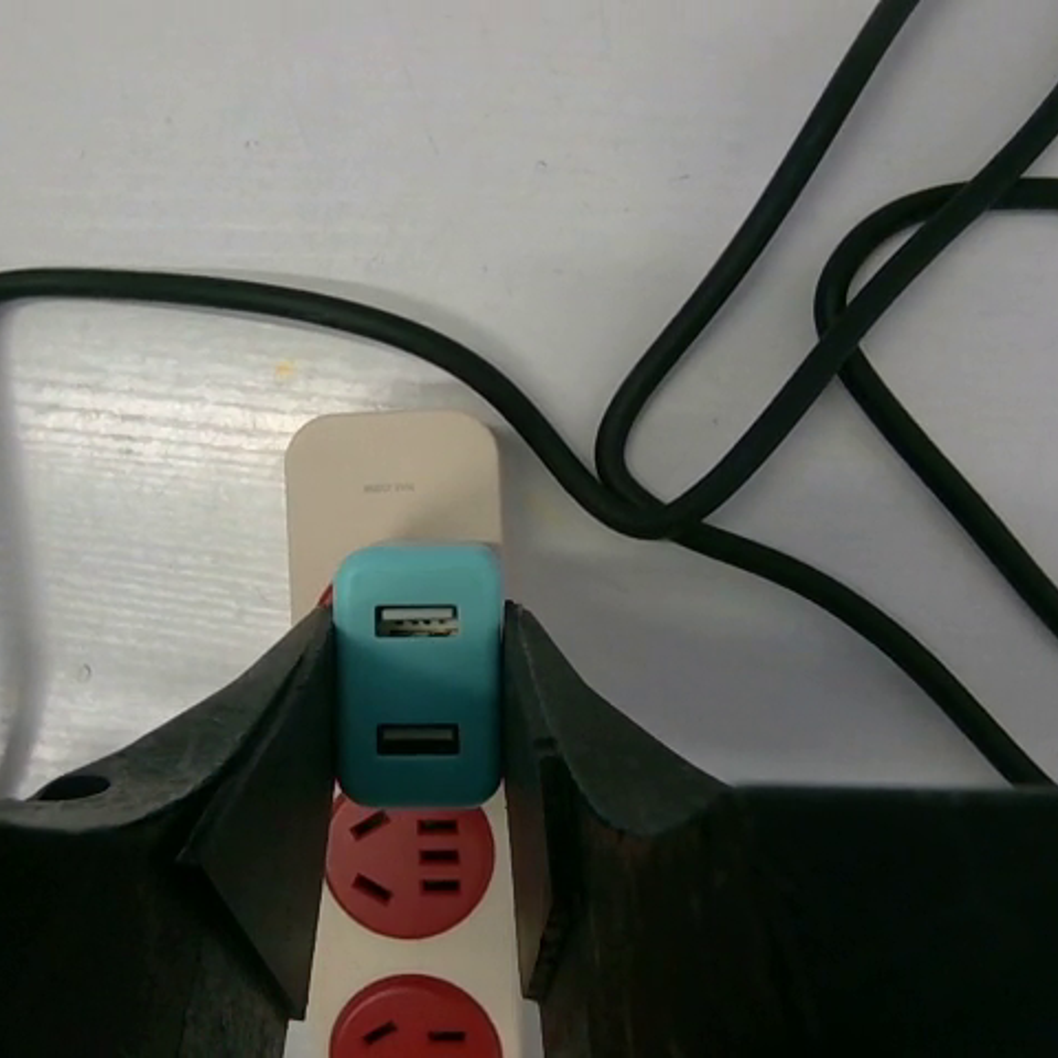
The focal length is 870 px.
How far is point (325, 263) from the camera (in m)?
0.193
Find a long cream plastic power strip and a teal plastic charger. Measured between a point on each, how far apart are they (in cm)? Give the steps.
Long cream plastic power strip: pixel (393, 474), depth ≈ 16.5 cm
Teal plastic charger: pixel (417, 607), depth ≈ 13.3 cm
Gap across the image ≈ 2.3 cm
Depth gap = 16.5 − 13.3 = 3.2 cm
Straight-line distance = √(gap across the image² + depth gap²) = √(2.3² + 3.2²) = 3.9 cm
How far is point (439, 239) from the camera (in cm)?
19.1
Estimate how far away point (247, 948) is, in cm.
8.6
